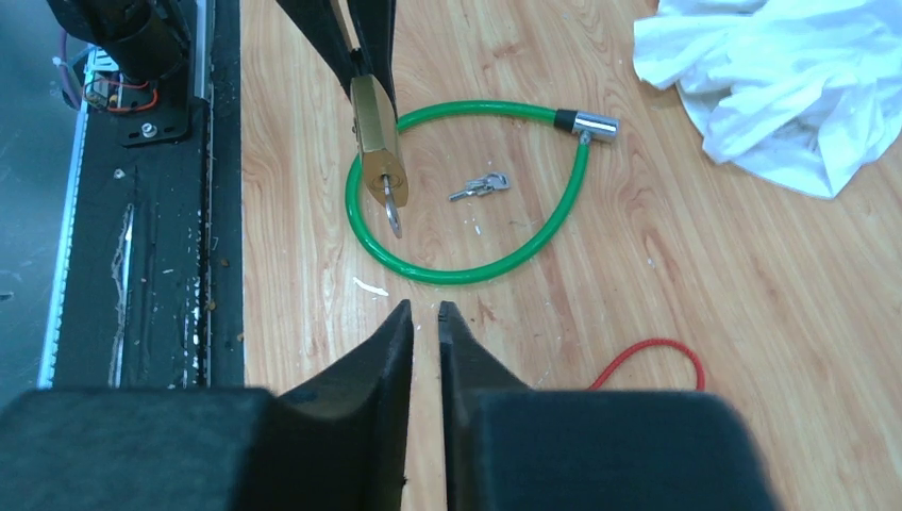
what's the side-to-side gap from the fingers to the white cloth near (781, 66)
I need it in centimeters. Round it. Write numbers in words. Twenty-eight centimetres to the right.
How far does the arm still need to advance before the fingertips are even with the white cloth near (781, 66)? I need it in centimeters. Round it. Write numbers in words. Twenty-seven centimetres.
